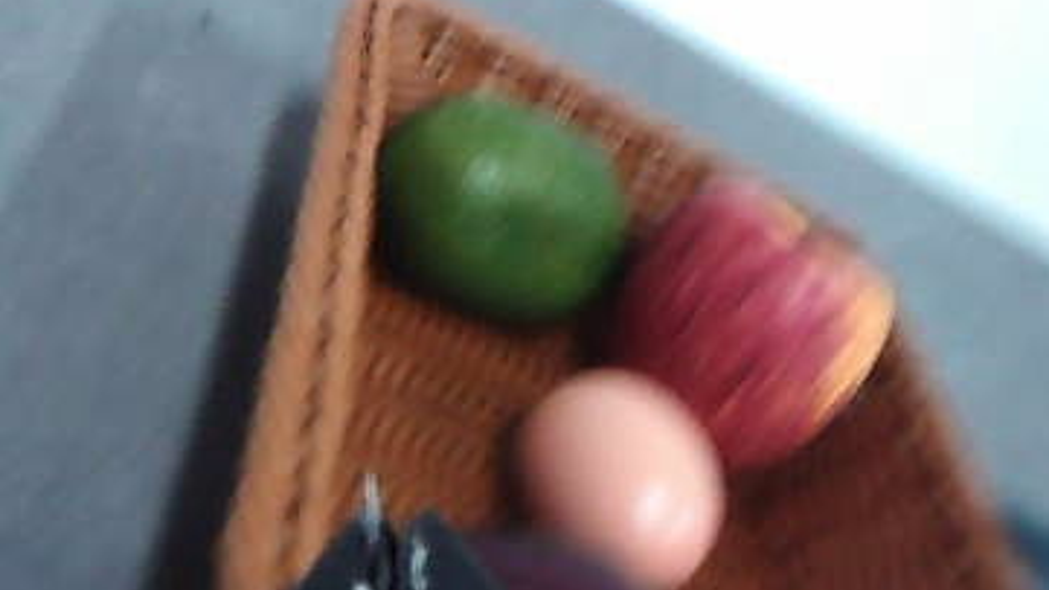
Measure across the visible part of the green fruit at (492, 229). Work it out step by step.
True size ≈ 6.1 cm
Opposite edges: (464, 313), (536, 104)
Apparent size = √((536 − 464)² + (313 − 104)²) = 221 px
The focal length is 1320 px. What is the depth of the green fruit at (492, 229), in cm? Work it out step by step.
Depth = focal length × true size ÷ apparent size = 1320 × 6.1 ÷ 221 = 36.4 cm
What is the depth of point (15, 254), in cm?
31.8
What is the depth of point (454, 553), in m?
0.117
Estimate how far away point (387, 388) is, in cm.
33.7
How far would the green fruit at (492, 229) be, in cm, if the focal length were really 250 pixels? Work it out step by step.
Depth = focal length × true size ÷ apparent size = 250 × 6.1 ÷ 221 = 6.9 cm
